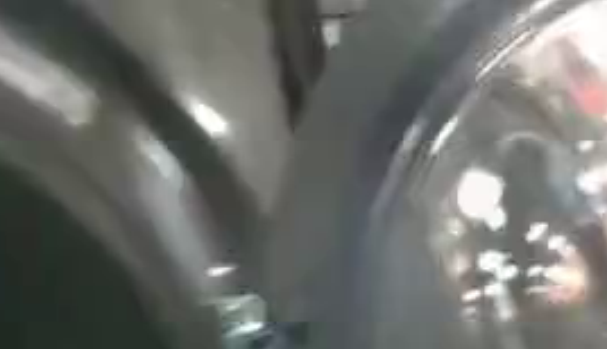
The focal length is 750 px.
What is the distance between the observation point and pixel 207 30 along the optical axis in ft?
1.761

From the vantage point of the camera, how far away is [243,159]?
50.2 centimetres

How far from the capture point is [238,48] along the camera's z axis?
0.559 metres

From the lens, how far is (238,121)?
1.694 feet
